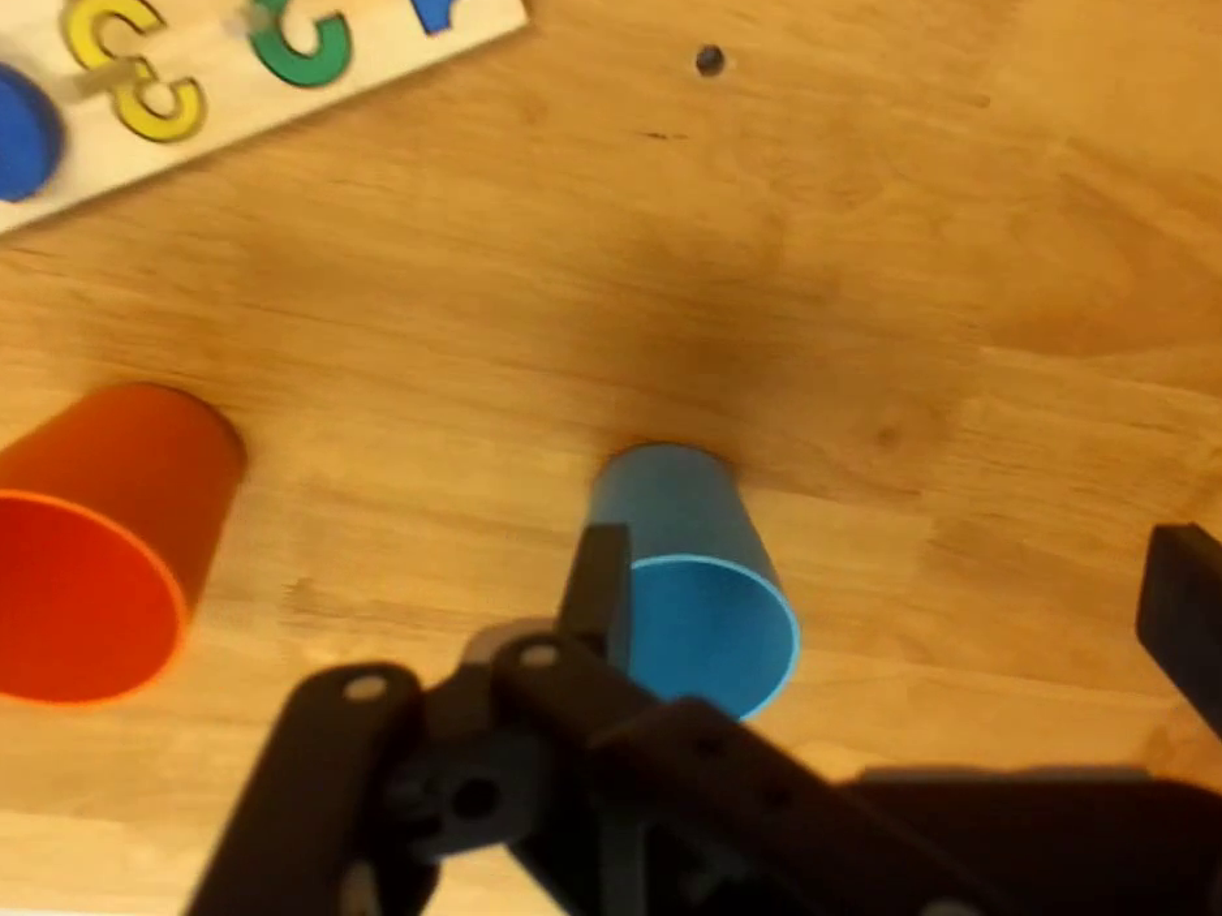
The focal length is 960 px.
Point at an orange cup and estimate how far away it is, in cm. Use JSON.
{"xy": [50, 559], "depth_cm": 31.5}
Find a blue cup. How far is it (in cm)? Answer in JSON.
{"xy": [715, 631], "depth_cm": 34.0}
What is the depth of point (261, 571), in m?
0.371
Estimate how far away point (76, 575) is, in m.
0.318
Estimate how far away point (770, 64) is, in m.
0.294
